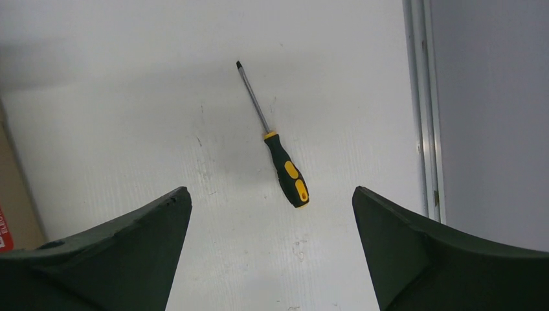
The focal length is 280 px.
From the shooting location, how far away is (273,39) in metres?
0.359

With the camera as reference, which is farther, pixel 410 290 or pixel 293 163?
pixel 293 163

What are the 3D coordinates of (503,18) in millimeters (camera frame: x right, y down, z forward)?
(255, -154, 317)

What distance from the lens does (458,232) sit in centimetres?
8.6

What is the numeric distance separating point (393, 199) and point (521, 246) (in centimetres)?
15.3

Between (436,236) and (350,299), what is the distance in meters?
0.368

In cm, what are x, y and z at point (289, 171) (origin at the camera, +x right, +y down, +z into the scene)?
(1.5, 1.9, 34.8)

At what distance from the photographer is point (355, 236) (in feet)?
1.282

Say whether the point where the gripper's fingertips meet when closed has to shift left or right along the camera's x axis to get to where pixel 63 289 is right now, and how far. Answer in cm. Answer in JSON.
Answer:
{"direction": "left", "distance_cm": 4.6}

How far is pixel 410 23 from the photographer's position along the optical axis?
1.270 feet

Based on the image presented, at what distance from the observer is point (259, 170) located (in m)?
0.368

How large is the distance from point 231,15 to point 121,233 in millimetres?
333

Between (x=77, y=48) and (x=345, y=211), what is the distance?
1.298 ft

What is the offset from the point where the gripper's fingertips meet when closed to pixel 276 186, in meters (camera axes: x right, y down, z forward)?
(0.000, 0.023, 0.224)

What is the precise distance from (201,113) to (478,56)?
357 millimetres

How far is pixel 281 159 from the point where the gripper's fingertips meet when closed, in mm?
202

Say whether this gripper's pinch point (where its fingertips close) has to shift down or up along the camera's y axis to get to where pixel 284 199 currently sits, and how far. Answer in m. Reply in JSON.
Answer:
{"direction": "down", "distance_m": 0.041}

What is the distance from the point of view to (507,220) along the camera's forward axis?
35.2cm

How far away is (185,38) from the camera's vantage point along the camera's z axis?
346mm

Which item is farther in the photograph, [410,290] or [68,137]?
[68,137]

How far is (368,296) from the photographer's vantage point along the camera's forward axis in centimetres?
40.1

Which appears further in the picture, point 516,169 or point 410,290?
point 516,169

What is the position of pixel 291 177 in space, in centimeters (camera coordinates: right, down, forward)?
(1.7, 2.7, 34.7)

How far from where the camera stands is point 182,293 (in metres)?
0.366

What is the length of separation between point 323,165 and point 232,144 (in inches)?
4.86
